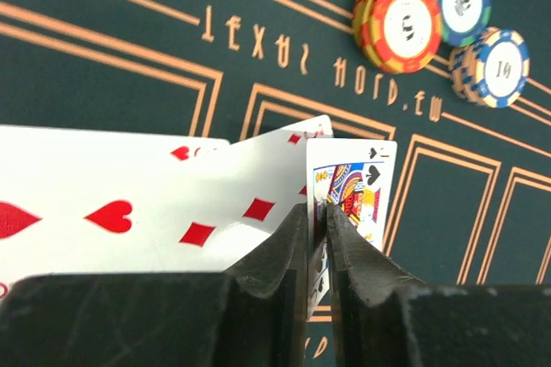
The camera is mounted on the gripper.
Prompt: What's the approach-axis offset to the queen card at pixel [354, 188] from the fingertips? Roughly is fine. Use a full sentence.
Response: The along-axis distance from the fingertips to the queen card at pixel [354, 188] works out to 14 mm.

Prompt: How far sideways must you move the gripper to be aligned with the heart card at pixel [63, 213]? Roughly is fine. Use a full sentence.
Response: Compared with the fingertips, the heart card at pixel [63, 213] sits off to the side by 90 mm to the left.

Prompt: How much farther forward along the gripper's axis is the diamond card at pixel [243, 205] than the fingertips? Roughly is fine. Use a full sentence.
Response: The approach depth from the fingertips to the diamond card at pixel [243, 205] is about 16 mm.

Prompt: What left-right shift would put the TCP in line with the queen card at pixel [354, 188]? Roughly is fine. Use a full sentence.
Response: The side-to-side move that centers the gripper on the queen card at pixel [354, 188] is 15 mm to the right.

